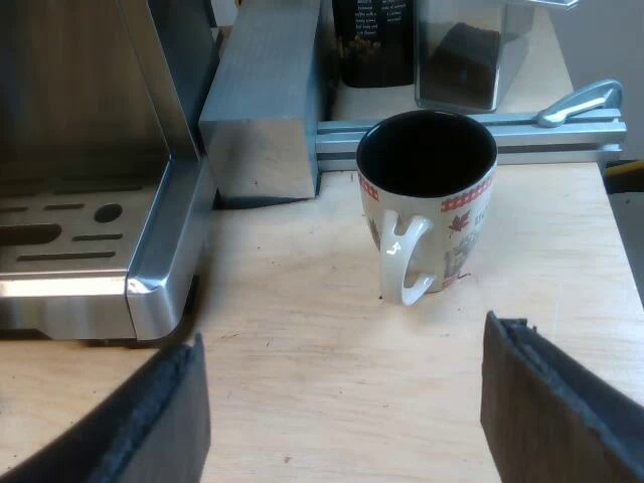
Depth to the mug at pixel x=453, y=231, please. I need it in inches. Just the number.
14.2
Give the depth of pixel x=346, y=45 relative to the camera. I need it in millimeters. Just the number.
571
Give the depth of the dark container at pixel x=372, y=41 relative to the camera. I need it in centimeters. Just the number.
56.2
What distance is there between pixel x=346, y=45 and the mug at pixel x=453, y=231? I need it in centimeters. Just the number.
28.2
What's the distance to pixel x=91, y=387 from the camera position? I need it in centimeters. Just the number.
39.5
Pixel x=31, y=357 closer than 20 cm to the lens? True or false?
false
